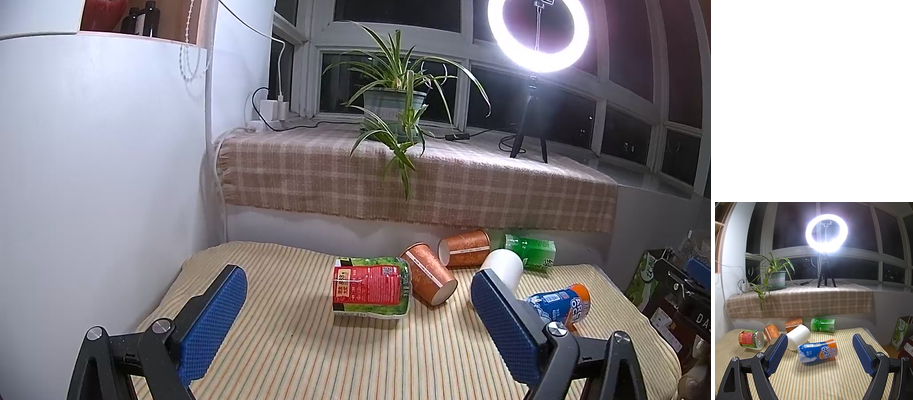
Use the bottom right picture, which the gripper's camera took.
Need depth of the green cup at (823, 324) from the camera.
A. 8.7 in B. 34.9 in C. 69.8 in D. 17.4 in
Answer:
D
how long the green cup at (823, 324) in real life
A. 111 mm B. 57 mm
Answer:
A
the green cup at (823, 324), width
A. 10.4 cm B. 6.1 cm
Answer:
B
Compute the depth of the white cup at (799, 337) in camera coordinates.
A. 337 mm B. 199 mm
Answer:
A
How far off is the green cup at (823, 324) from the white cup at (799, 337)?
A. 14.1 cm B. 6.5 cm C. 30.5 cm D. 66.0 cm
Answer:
A
